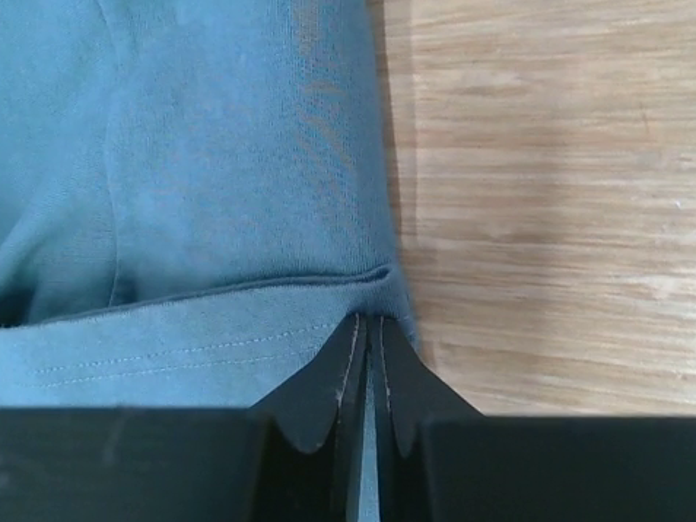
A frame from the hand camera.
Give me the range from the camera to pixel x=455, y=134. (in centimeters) I'd say 13.5 cm.
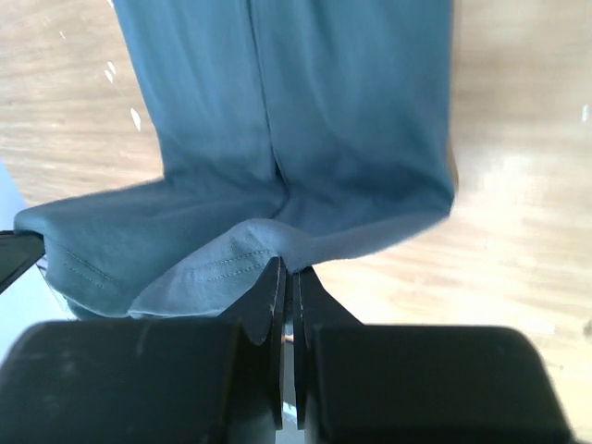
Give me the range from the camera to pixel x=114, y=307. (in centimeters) I'd say 21.3 cm.
